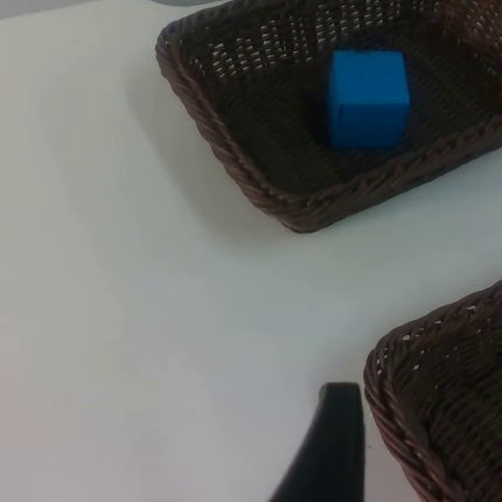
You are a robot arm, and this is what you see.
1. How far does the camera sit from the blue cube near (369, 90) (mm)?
I'd estimate 493mm.
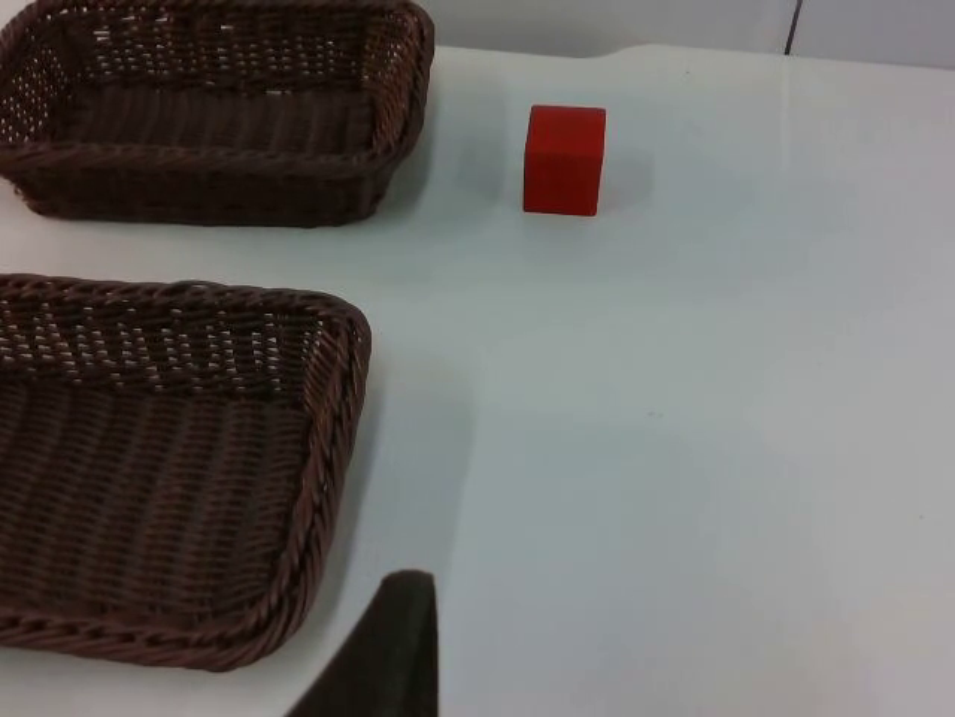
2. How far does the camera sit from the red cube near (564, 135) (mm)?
I'd estimate 571mm.
